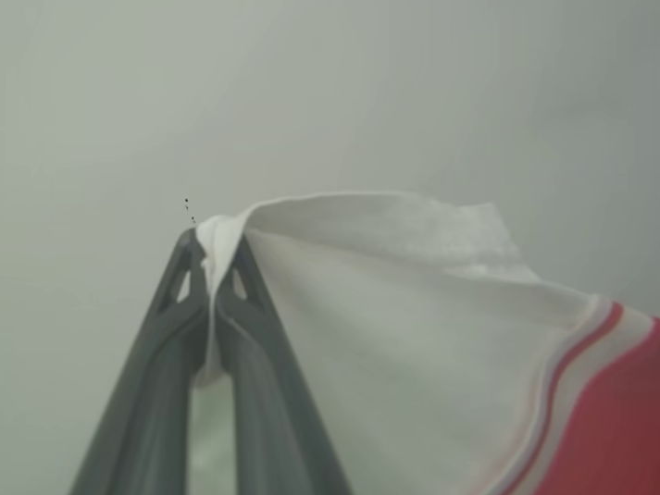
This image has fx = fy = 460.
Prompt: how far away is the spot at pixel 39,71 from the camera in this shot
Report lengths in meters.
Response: I'd estimate 0.386 meters.

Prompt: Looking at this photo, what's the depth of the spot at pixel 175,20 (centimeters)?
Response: Its depth is about 42.0 centimeters.

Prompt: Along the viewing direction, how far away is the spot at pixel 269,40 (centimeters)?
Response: Maybe 45.4 centimeters.

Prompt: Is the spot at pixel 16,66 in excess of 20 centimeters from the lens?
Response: Yes

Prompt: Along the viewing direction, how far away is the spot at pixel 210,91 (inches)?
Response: Looks like 17.4 inches.

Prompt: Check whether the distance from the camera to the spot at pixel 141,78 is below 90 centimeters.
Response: Yes

